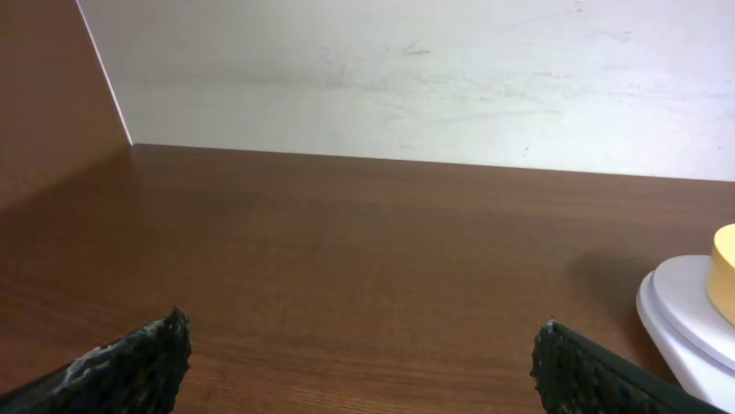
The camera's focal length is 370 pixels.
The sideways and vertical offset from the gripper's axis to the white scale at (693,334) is 23.4 cm to the right and 12.6 cm down.
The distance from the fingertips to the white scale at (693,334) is 29.5 cm.
